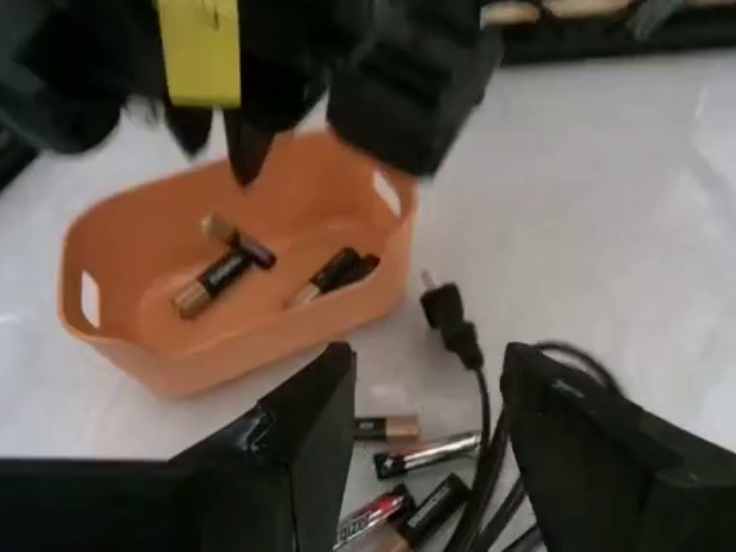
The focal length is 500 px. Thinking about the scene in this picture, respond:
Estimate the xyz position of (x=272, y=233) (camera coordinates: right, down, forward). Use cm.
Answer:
(-5.6, -2.5, 29.3)

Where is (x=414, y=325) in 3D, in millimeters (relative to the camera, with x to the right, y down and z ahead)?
(23, 25, 248)

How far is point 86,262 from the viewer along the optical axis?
0.232 meters

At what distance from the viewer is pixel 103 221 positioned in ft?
0.803

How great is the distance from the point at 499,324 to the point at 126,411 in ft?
0.597

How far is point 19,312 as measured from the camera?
28.8 cm

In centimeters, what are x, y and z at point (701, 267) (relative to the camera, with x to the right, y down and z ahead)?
(17.2, -0.4, 25.4)

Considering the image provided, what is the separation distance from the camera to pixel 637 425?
67 mm

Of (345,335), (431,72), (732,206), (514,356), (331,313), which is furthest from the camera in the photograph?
(732,206)

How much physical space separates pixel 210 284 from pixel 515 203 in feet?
0.618

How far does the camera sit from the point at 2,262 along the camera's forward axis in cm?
32.5

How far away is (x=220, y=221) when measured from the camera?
27.8 centimetres

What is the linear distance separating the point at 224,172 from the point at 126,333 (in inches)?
3.77

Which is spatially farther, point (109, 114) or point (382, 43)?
point (382, 43)

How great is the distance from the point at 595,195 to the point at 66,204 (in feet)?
1.214

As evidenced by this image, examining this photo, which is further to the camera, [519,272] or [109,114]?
[519,272]

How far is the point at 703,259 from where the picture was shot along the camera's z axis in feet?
0.847

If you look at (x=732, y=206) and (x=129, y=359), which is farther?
(x=732, y=206)

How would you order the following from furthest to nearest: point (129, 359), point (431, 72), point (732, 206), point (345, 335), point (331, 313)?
point (732, 206)
point (345, 335)
point (331, 313)
point (129, 359)
point (431, 72)

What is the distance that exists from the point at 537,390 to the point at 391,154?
74mm

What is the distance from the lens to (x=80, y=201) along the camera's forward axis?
36.9cm

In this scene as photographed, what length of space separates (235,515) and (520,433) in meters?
0.065

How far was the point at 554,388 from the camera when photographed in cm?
8.0
